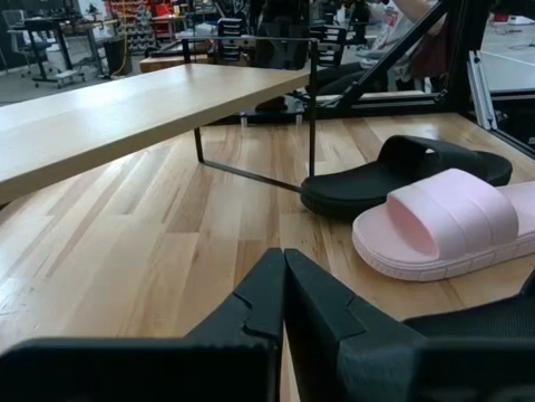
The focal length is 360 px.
If the pale pink slide located at (451, 225) were pulled directly toward the black slide located at (338, 194), would it move to the right or left in the image?
Left.

In Hebrew reading order, which of the pale pink slide located at (451, 225) or the black slide located at (338, 194) would be read last?
The black slide.

